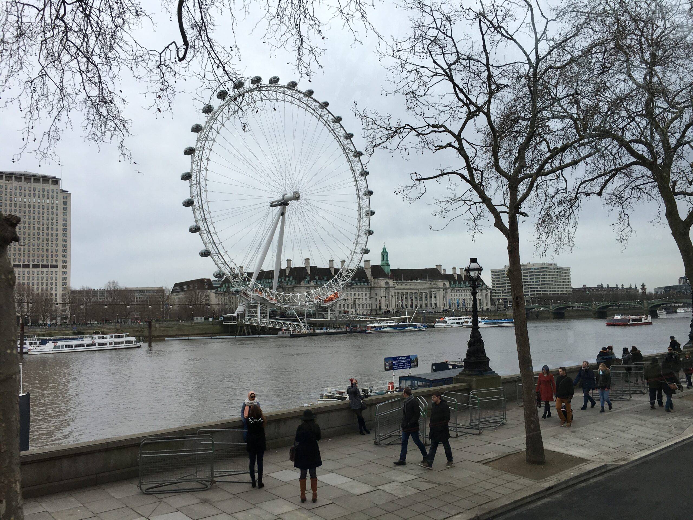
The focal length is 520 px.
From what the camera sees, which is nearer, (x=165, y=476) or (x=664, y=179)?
(x=165, y=476)

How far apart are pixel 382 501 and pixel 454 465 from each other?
2.22m

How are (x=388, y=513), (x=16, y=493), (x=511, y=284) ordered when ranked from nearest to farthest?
(x=16, y=493) → (x=388, y=513) → (x=511, y=284)

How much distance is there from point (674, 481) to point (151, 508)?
25.8 ft

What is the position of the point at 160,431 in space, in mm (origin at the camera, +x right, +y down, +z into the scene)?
(-3293, 3033, 9266)

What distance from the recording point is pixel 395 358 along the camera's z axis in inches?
785

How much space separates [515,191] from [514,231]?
2.49ft

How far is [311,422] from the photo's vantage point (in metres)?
7.74

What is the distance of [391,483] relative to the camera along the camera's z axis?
827 centimetres

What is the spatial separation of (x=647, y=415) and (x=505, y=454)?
19.1ft

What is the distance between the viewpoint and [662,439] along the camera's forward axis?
1089 centimetres

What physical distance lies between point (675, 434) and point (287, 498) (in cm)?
879

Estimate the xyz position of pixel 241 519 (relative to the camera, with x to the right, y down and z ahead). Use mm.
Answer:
(-1363, 3364, 6770)

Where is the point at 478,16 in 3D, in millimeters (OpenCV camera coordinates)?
(2439, -4492, 9633)

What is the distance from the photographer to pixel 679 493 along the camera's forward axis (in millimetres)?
7629

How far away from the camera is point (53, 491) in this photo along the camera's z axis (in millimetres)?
7625

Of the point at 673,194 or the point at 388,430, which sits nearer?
the point at 388,430

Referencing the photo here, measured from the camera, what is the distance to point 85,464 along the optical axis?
797cm

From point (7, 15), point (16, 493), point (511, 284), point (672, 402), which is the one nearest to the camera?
point (16, 493)

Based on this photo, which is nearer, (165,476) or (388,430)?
(165,476)

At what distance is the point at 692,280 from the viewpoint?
15625 mm

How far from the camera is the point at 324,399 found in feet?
73.7

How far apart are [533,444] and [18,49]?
30.5 feet
